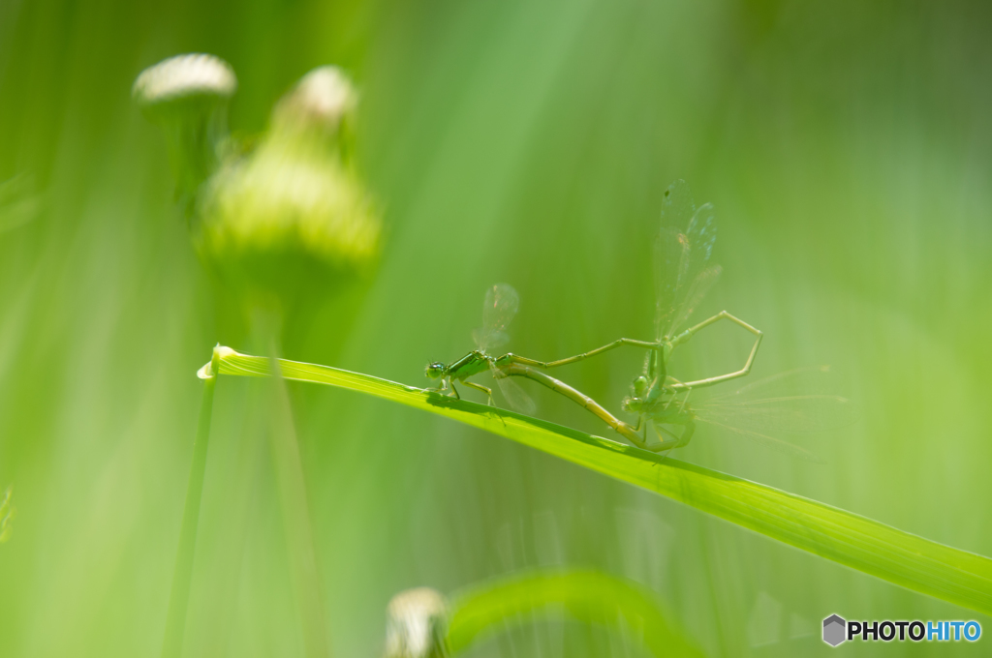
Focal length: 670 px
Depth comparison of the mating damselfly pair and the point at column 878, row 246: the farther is the point at column 878, row 246.
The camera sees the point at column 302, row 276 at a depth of 5 centimeters.
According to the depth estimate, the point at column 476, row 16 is 9 centimeters from the camera.
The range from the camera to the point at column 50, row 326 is 6 centimeters.
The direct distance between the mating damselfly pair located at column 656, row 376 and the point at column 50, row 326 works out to 6 centimeters.
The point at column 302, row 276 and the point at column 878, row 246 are 10 centimeters apart.
